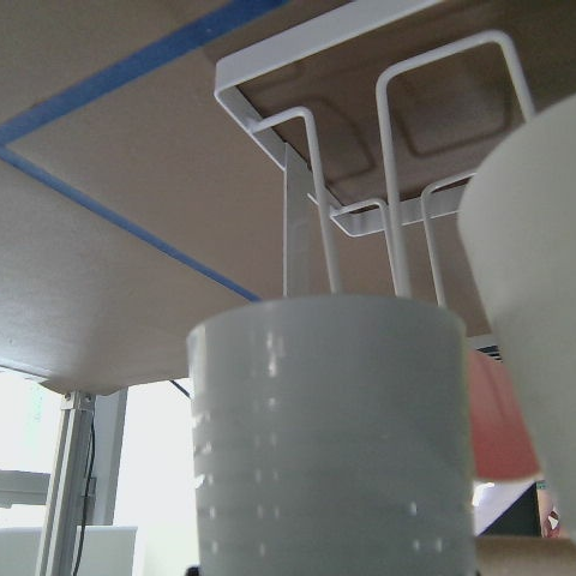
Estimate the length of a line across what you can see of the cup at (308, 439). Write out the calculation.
True span ≈ 5.2 cm
Endpoints: (196, 445), (467, 431)
Span in pixels = √((467 - 196)² + (445 - 431)²) = 271 px
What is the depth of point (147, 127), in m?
0.245
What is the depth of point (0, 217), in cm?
32.0
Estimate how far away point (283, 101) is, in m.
0.229
